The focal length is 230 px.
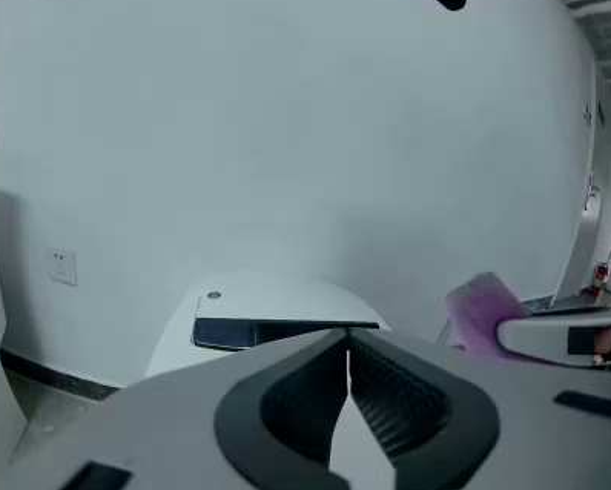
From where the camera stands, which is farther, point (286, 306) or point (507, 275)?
point (507, 275)

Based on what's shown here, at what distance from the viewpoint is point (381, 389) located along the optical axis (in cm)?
8.4

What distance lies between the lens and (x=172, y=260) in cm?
48.3

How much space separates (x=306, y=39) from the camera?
38.7 centimetres

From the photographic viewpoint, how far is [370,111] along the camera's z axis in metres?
0.468

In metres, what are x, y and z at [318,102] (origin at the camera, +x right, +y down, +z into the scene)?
(0.019, -0.303, 0.441)

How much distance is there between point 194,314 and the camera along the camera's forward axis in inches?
13.36

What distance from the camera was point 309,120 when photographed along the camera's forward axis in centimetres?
45.0

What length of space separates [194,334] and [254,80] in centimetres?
45.6

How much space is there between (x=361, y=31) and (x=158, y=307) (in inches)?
31.15

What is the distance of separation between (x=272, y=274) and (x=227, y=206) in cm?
17.6

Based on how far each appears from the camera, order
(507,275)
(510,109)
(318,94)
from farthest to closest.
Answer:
(507,275), (510,109), (318,94)

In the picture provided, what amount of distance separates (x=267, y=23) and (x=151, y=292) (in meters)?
0.626

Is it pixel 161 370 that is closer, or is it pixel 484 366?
pixel 484 366

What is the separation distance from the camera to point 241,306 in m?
0.364

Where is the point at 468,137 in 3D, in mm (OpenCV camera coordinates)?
(490, -325, 547)

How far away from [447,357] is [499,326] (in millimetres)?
131

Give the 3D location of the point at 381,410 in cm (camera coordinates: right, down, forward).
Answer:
(2.9, 7.1, 8.5)

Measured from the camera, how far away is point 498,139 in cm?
57.5

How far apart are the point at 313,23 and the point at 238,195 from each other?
0.410 m

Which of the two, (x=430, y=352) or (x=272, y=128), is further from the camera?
(x=272, y=128)

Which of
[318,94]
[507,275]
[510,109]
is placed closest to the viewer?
[318,94]

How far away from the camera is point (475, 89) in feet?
1.633
